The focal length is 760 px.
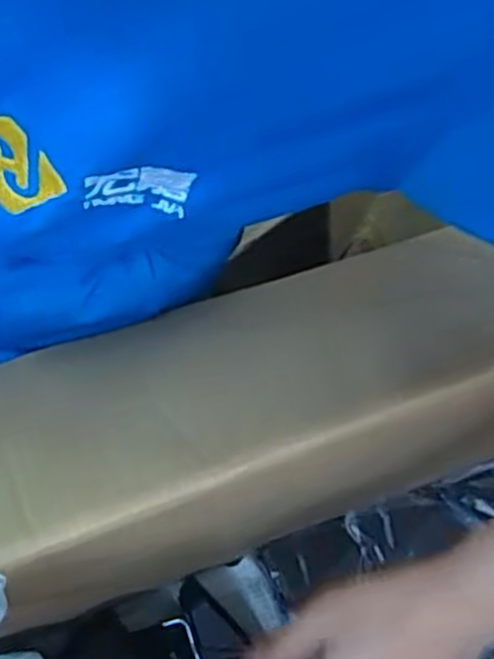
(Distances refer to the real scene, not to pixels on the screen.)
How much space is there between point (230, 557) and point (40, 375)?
0.239 m

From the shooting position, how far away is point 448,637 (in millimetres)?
351

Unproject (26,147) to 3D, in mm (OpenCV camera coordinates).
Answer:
(-57, -46, 194)

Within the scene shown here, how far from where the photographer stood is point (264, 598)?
1.794ft

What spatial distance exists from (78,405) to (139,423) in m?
0.040

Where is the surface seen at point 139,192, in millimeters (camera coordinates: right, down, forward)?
(-30, -37, 211)

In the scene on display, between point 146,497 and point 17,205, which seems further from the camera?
point 146,497

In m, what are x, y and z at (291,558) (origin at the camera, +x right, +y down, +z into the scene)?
(0.030, 0.161, 0.526)

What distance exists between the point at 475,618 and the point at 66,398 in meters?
0.208

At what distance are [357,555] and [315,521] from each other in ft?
0.130

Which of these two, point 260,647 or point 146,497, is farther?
point 260,647

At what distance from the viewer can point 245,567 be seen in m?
0.547

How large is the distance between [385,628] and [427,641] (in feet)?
0.064

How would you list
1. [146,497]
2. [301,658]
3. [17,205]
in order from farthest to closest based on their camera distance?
[301,658], [146,497], [17,205]

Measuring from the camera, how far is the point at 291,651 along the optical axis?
38.7 centimetres

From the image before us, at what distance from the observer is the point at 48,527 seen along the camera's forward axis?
253mm

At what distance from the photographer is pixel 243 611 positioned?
1.770ft

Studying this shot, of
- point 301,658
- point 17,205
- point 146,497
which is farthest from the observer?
point 301,658

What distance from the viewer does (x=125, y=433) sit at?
0.304 meters

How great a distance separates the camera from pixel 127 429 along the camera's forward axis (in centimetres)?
30.7

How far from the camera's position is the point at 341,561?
538 mm

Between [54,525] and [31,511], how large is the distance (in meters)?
0.012

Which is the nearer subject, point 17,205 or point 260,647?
point 17,205
